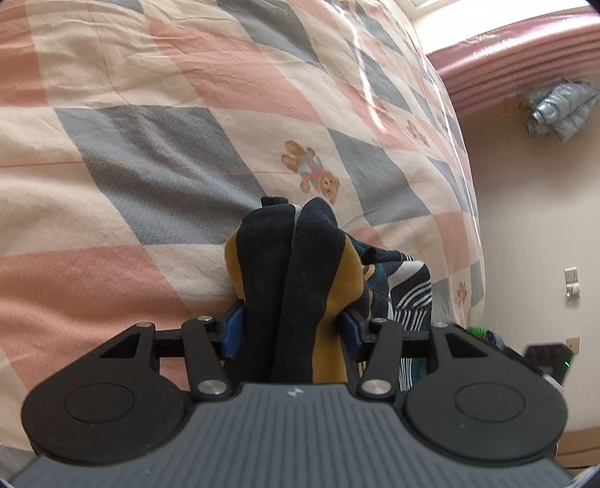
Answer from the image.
(1) What is the depth value of the quilt near (157, 143)?
Solution: around 17.9 cm
(2) Could you figure out which of point (98, 98) and point (62, 179) is farther away?
Solution: point (98, 98)
(3) 6 cm: is the garment near (296, 285) farther than that from the camera?
Solution: yes
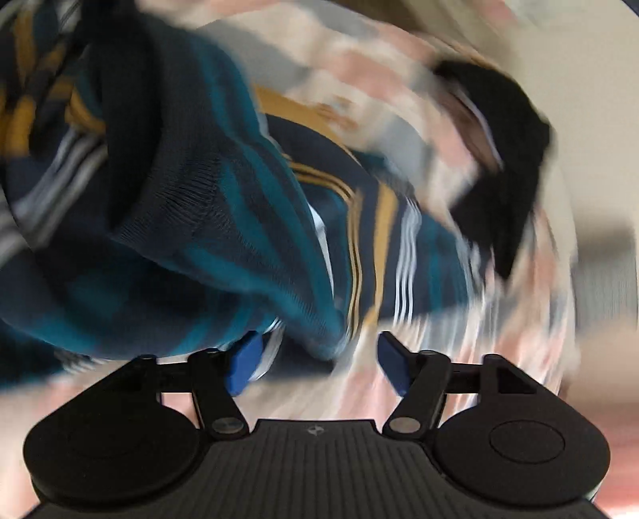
(4) What is the depth value of point (437, 271)?
Solution: around 40.3 cm
(5) Could you figure out which of the quilt near (531, 319) and the black garment near (506, 168) is farther away?
Solution: the quilt
(6) 51 cm: is point (370, 412) farther than that from the camera?
Solution: no
